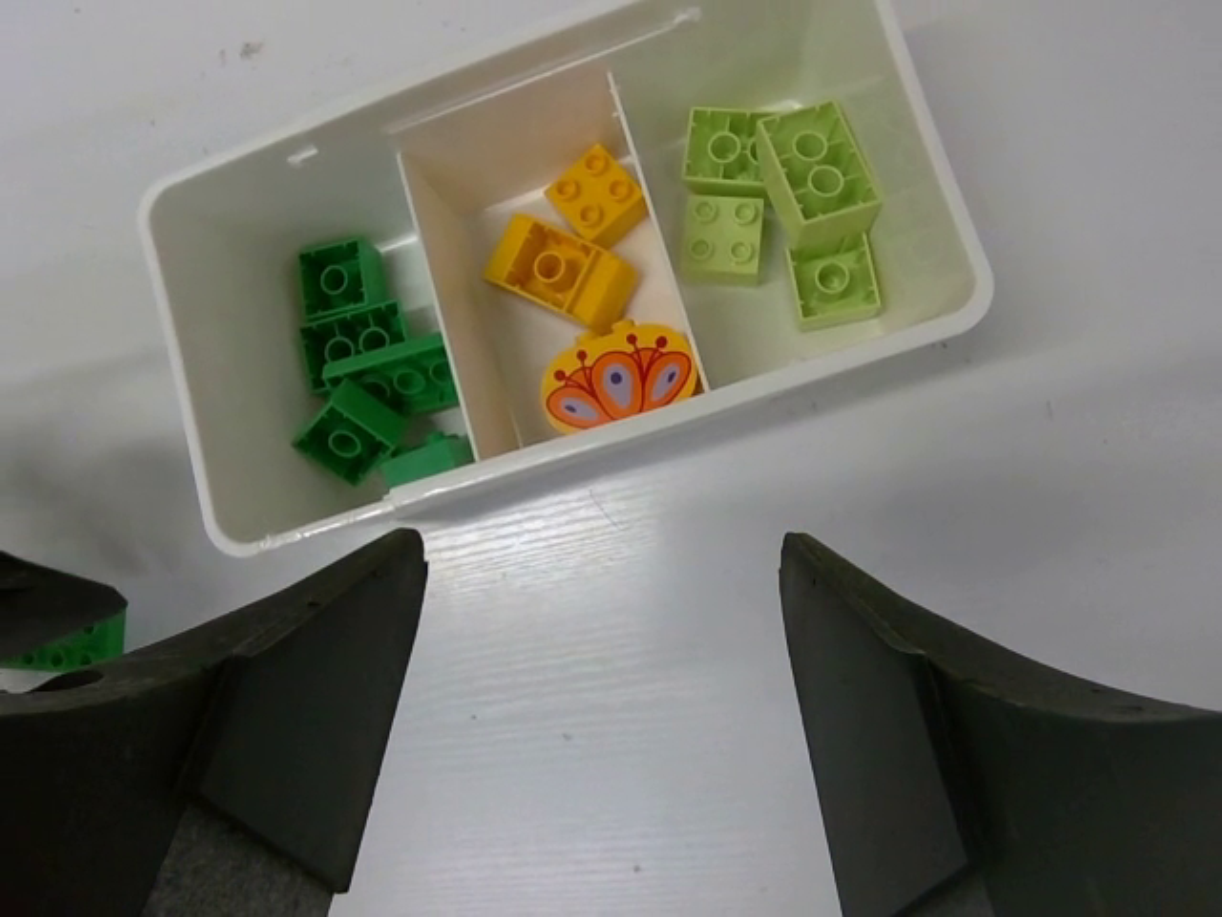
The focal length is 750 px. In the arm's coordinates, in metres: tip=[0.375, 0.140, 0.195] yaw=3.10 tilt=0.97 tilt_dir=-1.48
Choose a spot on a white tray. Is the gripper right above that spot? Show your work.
White tray: pixel (422, 163)
Spot straight below the gripper: (696, 534)
Error right in the image: about -0.101 m
Error up in the image: about 0.147 m
Image right, in the arm's axes = (cos(yaw), sin(yaw)) = (cos(3.10), sin(3.10)) = (-0.999, 0.042)
Image up, in the arm's axes = (-sin(yaw), cos(yaw)) = (-0.042, -0.999)
Move = error right * image right + error up * image up = -0.101 * (-0.999, 0.042) + 0.147 * (-0.042, -0.999) = (0.095, -0.151) m
New position = tip + move = (0.375, 0.140) + (0.095, -0.151) = (0.470, -0.011) m
Distance to move = sqrt(0.095^2 + (-0.151)^2) = 0.178 m
Lined up (within 0.02 m)? 0.178 >= 0.02, so no
